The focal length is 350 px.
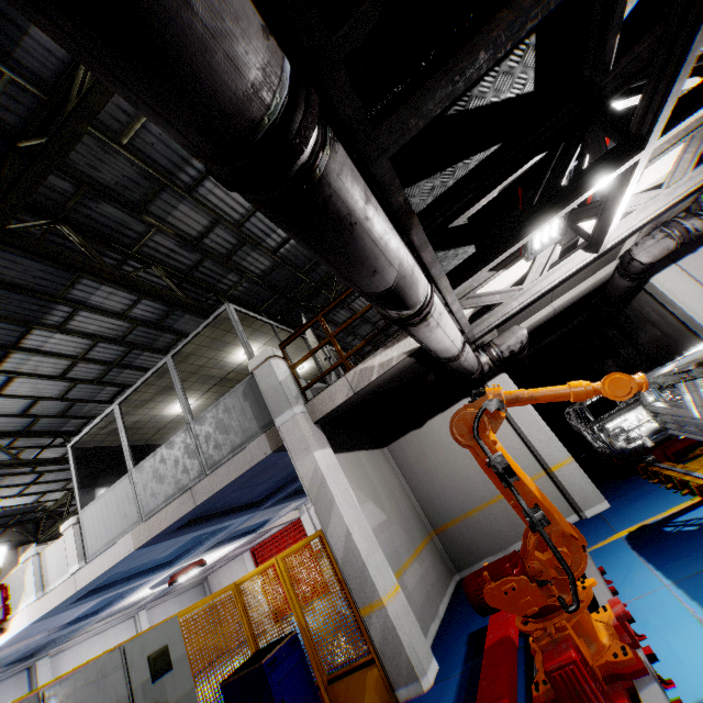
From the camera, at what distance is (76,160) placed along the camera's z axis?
19.7 feet

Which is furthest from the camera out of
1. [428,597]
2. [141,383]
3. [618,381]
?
[141,383]

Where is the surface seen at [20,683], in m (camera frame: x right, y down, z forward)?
(-12.10, 12.14, 12.84)

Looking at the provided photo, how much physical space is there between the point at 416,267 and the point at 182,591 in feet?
77.0

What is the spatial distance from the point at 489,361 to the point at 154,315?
8.65 m

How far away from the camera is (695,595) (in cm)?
334

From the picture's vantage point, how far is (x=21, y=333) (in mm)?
8141

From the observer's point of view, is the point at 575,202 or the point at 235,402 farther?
the point at 235,402

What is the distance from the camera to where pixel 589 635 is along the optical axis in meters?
2.62

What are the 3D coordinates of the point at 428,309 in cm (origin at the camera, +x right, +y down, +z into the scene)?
(67, -37, 305)

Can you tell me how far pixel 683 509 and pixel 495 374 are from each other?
3.86m

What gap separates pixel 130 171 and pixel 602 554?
10.1 metres

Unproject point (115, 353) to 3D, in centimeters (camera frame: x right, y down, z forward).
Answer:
(-677, 5, 1009)

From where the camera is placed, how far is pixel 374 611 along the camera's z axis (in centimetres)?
483

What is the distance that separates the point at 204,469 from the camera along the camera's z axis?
701cm

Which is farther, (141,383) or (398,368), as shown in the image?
(141,383)

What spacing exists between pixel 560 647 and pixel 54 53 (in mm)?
8630

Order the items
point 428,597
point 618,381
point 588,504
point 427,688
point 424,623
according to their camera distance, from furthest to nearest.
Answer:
point 588,504
point 428,597
point 424,623
point 427,688
point 618,381

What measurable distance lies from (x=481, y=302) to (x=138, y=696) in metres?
6.13

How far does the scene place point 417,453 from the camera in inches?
346

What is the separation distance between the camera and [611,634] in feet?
8.77

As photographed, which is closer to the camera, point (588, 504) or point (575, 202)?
point (575, 202)

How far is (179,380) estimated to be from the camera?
7.83 metres
